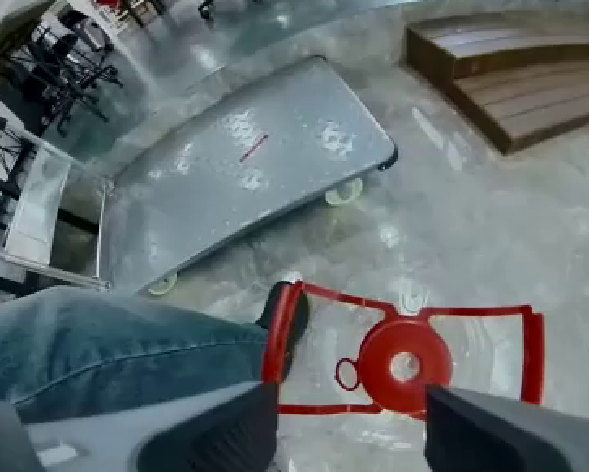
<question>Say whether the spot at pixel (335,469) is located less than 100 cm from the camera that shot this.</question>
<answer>yes</answer>
